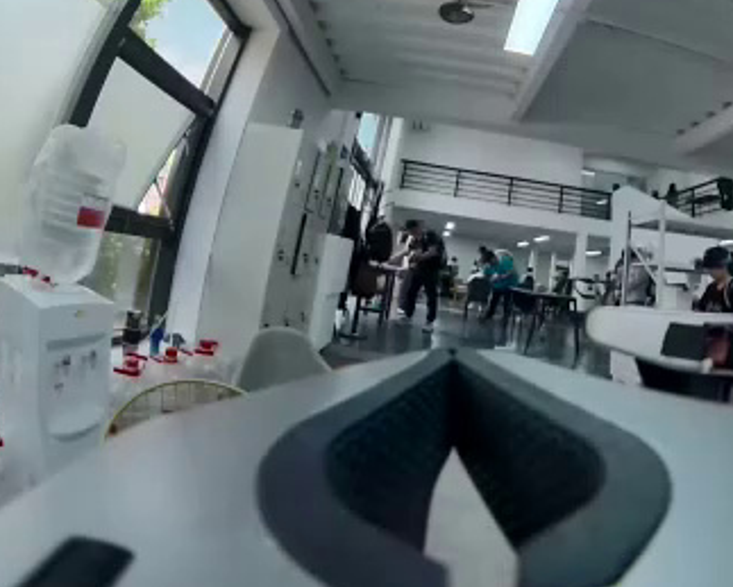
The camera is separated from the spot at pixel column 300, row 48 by 2.29 metres.
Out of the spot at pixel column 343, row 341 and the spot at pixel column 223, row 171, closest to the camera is the spot at pixel column 223, row 171.
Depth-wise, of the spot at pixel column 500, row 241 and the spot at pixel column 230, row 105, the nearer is the spot at pixel column 230, row 105.
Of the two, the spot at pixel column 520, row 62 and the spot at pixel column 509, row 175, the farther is the spot at pixel column 509, row 175.
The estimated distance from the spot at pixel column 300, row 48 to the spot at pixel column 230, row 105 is 0.82 metres.
